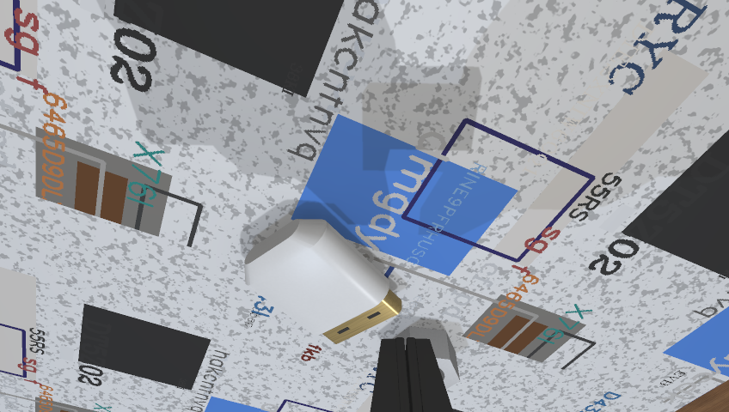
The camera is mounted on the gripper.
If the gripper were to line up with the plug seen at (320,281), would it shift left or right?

left

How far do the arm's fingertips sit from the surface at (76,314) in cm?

~14 centimetres

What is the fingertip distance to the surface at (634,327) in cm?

~11 centimetres

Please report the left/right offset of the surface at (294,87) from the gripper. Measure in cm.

3 centimetres to the left

